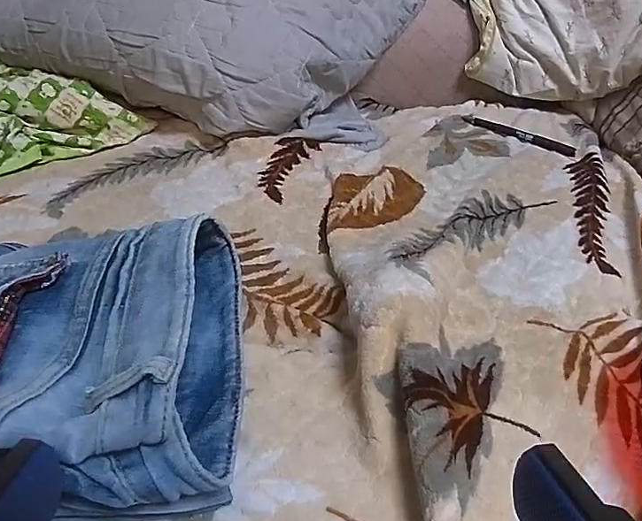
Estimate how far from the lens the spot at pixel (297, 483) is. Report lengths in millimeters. 278 mm.
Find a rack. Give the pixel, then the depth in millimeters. I can't find the rack in this picture.
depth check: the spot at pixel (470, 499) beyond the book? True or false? This image doesn't seem to have a book in it.
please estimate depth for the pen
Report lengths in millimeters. 649 mm.
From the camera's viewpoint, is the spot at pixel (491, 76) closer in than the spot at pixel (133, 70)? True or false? False.
